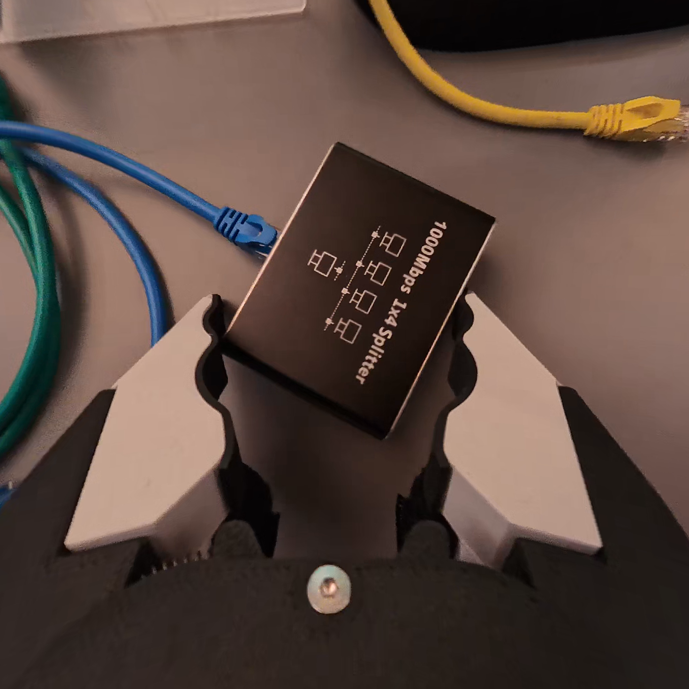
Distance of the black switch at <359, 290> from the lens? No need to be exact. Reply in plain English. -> Looks like 12 cm.
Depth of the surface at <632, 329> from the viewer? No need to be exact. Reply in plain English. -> 15 cm.
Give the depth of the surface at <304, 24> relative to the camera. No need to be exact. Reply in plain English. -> 16 cm.
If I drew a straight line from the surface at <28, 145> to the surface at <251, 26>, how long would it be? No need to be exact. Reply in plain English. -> About 11 cm apart.
